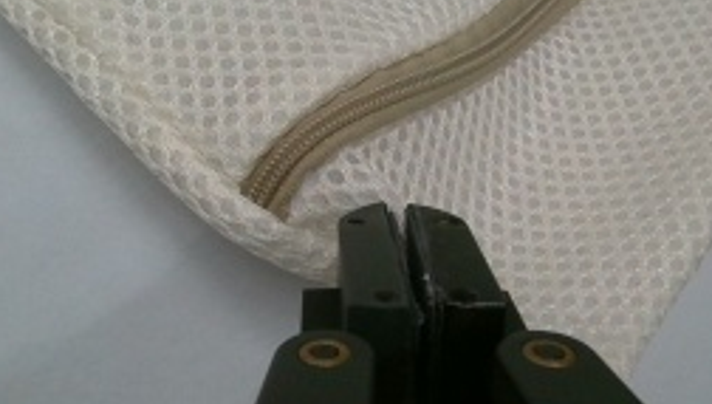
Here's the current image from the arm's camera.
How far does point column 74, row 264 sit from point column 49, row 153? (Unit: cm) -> 2.6
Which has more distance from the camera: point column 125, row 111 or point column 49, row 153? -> point column 49, row 153
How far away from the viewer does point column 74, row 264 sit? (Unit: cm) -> 12.8
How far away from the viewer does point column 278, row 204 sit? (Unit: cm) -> 12.0
